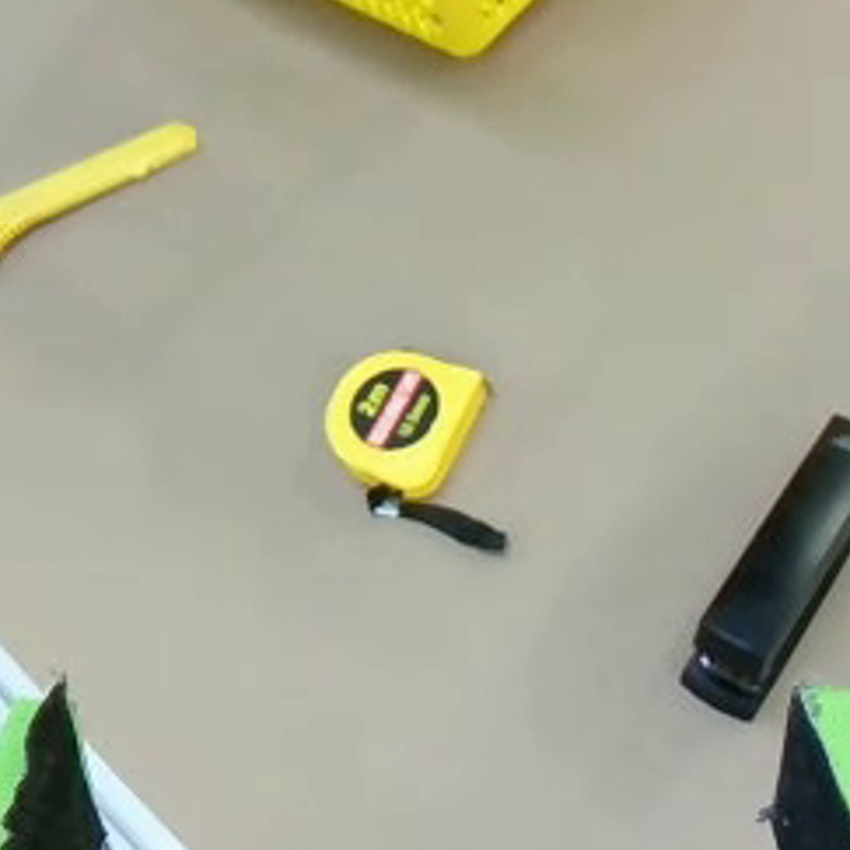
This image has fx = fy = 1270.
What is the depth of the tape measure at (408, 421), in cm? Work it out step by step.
Real span: about 7.4 cm
Edges: (400, 351), (420, 521)
Span in pixels = sqrt((420 - 400)^2 + (521 - 351)^2) = 171 px
Distance = focal length * real span / span in pixels = 1270 * 7.4 / 171 = 55.0 cm
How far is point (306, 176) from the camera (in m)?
0.633
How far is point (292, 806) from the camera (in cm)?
47.3
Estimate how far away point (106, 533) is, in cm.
55.1
